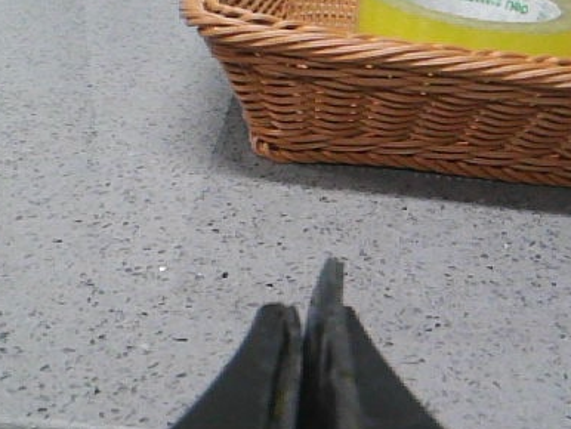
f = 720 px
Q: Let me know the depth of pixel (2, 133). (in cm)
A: 32.1
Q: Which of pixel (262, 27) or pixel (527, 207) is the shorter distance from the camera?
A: pixel (262, 27)
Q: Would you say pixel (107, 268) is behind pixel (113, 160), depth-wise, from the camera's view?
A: No.
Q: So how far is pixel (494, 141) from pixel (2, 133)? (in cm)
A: 21.0
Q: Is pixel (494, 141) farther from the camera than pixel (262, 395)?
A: Yes.
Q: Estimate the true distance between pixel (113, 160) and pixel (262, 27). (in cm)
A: 9.2
